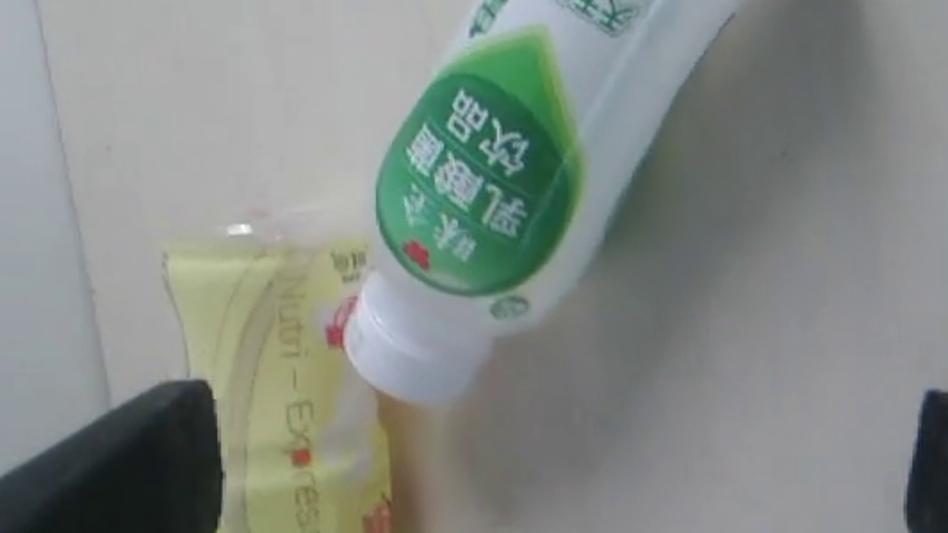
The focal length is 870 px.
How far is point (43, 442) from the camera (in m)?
0.370
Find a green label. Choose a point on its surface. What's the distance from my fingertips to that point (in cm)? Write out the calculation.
Where the fingertips would meet: at (579, 450), depth ≈ 12.0 cm
Green label: at (482, 175), depth ≈ 20.6 cm
Ahead = object depth − fingertip depth = 20.6 − 12.0 = 8.6 cm
Right of the fingertips ≈ -2.2 cm
Down from the fingertips ≈ -4.2 cm
Total distance = √(ahead² + right² + down²) = √(8.6² + (-2.2)² + (-4.2)²) = 9.8 cm
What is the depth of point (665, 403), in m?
0.258
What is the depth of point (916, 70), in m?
0.216
